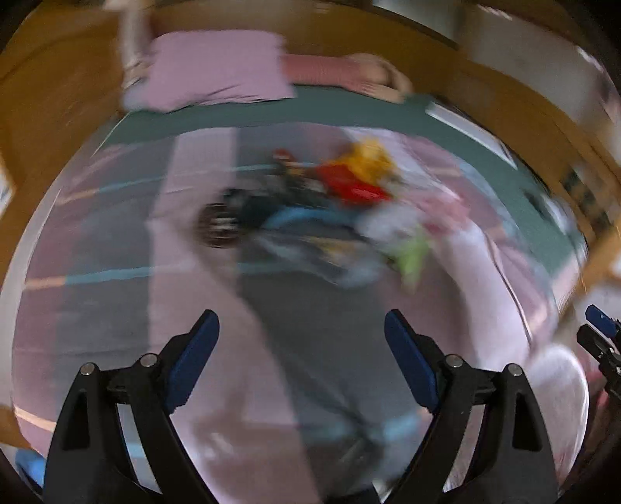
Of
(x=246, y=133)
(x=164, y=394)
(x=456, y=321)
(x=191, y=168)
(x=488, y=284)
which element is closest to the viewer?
(x=164, y=394)

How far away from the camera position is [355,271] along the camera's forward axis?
0.275m

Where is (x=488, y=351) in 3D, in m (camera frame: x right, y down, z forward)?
(0.246, 0.134, 0.218)

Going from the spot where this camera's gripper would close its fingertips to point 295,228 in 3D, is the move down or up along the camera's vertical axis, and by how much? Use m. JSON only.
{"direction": "up", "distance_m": 0.062}

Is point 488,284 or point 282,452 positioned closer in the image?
point 282,452

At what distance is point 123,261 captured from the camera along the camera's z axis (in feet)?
0.798

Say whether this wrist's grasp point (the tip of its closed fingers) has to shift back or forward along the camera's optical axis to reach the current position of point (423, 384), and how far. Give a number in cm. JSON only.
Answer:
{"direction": "back", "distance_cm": 6.4}

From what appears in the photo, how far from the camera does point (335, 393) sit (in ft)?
0.619

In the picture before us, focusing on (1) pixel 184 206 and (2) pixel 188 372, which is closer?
(2) pixel 188 372

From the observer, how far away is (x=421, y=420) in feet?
0.561

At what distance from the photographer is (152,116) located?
1.774 feet

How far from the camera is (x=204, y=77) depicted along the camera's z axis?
54.9 centimetres

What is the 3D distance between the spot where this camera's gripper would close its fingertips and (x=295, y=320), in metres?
0.109

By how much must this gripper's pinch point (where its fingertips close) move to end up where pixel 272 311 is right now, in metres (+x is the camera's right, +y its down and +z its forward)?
(-0.028, 0.029, 0.106)

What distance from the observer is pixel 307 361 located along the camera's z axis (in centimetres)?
20.8

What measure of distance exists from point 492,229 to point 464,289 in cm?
21.4

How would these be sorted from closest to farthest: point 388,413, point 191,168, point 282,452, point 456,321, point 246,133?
point 282,452 → point 388,413 → point 456,321 → point 191,168 → point 246,133

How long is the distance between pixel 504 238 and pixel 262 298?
480 millimetres

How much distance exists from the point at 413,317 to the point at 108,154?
0.682 metres

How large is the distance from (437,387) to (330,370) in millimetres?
160

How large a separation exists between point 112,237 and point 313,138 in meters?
0.428

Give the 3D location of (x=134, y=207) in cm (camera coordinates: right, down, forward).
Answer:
(-25.8, -6.5, 30.1)

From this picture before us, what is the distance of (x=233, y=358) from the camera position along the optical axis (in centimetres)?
19.9

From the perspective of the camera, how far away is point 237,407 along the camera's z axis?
0.561ft

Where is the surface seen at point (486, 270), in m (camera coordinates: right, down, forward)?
(0.303, 0.035, 0.302)

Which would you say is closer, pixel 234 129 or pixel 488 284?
pixel 488 284

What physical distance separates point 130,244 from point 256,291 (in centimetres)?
18.8
